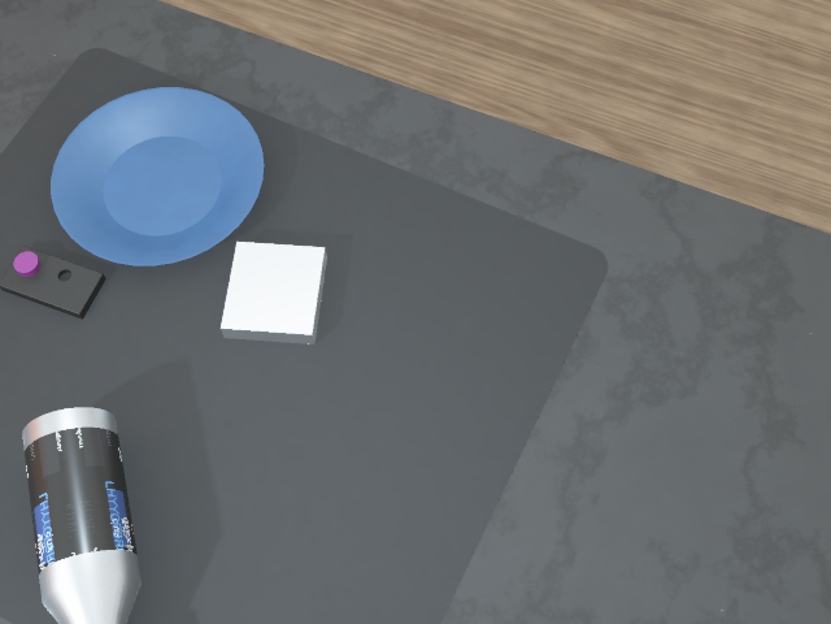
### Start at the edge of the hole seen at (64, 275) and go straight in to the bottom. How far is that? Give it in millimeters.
5

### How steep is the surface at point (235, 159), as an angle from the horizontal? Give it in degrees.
27

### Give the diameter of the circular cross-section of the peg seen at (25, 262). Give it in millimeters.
19

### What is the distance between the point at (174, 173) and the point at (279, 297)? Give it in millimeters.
155

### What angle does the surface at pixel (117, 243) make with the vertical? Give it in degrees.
62

